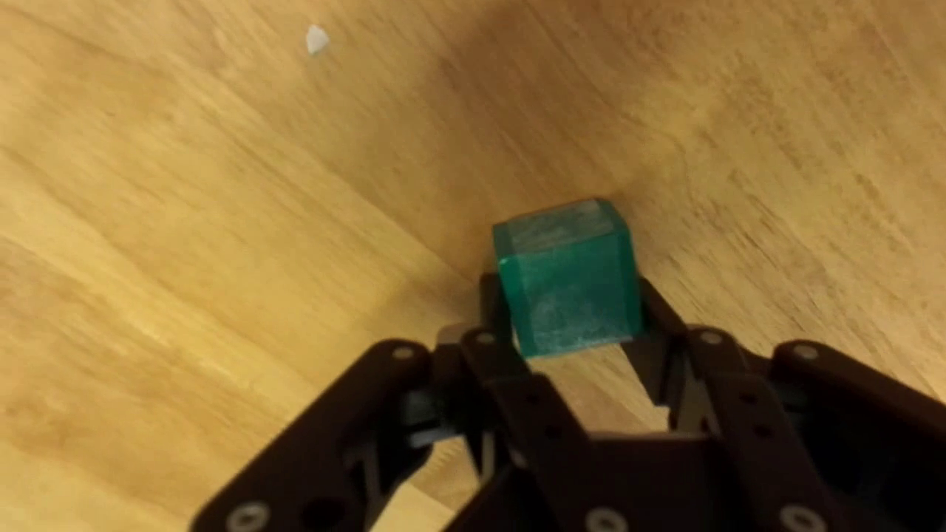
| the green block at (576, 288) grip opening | 3 centimetres |
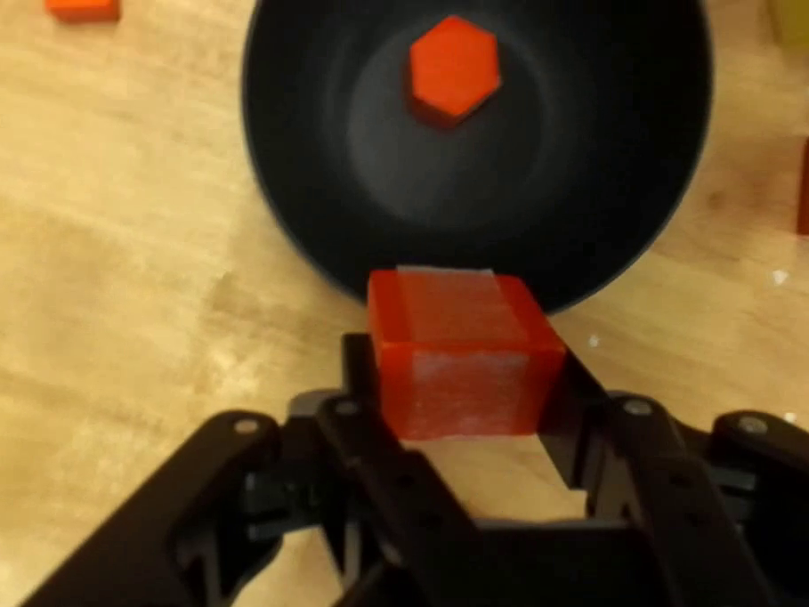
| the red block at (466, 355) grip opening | 4 centimetres |
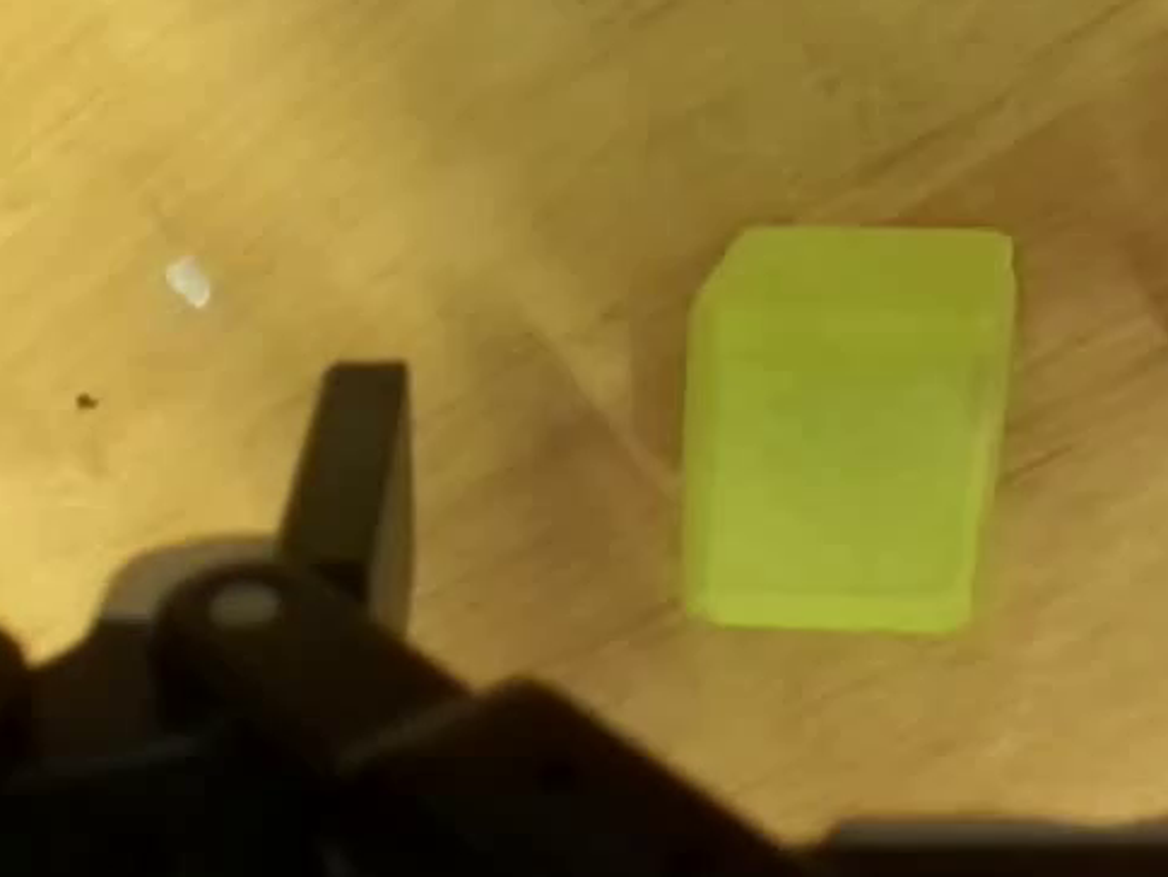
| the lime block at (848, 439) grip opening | 3 centimetres |
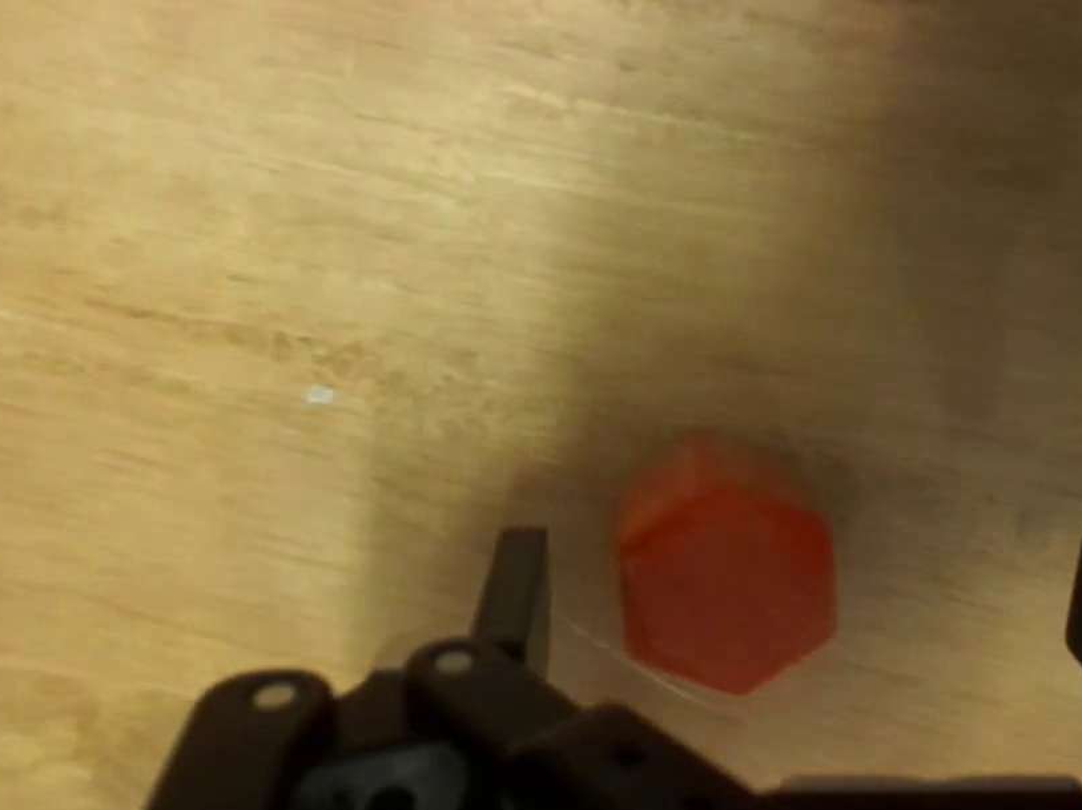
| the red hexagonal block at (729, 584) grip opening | 3 centimetres |
